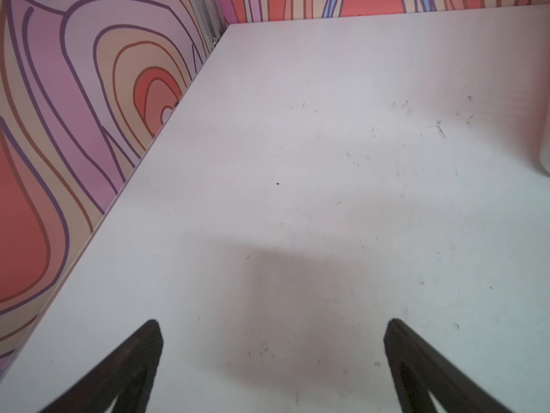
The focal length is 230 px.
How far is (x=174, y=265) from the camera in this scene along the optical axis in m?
0.20

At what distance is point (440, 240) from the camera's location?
17.1 centimetres

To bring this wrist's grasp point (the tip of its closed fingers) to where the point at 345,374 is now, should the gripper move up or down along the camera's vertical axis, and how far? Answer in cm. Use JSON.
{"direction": "down", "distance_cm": 4.8}

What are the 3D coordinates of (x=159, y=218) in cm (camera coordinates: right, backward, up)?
(-11.4, -22.6, -1.1)

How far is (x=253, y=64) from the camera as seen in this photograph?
326 mm

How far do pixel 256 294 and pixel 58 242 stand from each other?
24.8 centimetres

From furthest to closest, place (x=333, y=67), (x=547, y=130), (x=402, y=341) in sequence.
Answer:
(x=333, y=67) > (x=547, y=130) > (x=402, y=341)

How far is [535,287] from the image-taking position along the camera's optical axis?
14.8 cm

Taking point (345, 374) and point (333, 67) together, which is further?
point (333, 67)

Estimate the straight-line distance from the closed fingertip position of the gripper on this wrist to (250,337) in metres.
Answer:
0.08

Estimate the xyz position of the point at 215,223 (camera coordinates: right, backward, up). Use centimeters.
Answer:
(-5.5, -21.3, -1.4)

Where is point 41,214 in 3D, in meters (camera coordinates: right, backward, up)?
(-0.247, -0.242, -0.008)

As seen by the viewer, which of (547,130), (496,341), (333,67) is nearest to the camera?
(496,341)

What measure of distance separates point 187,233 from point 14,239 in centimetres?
17.6

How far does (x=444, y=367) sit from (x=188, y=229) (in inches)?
7.75

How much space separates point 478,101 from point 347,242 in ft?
0.63

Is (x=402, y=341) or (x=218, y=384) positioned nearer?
(x=402, y=341)

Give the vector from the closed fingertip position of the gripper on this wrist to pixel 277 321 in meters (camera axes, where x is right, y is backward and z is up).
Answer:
(0.004, -0.070, -0.027)

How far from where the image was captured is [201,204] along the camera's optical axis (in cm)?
22.6

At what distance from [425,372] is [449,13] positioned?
41.2 centimetres

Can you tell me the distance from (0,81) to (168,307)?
23.7 centimetres

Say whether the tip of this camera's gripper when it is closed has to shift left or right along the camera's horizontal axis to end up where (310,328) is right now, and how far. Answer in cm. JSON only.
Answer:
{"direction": "right", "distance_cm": 2.6}

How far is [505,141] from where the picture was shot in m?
0.20

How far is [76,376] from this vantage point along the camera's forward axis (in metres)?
0.17

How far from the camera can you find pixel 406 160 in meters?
0.21

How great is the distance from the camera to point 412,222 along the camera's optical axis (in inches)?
7.13

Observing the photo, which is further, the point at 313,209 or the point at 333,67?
the point at 333,67
